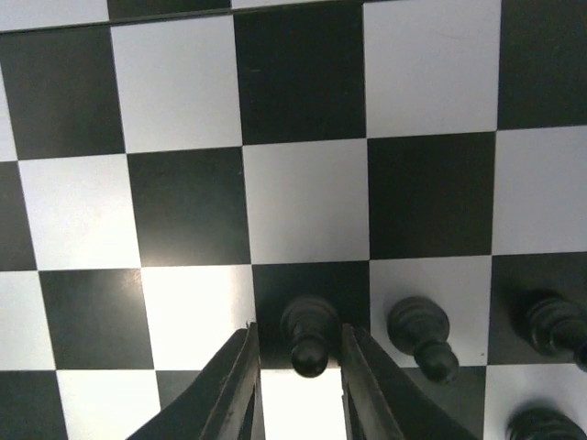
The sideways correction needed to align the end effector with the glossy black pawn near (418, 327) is 2.9cm to the right.
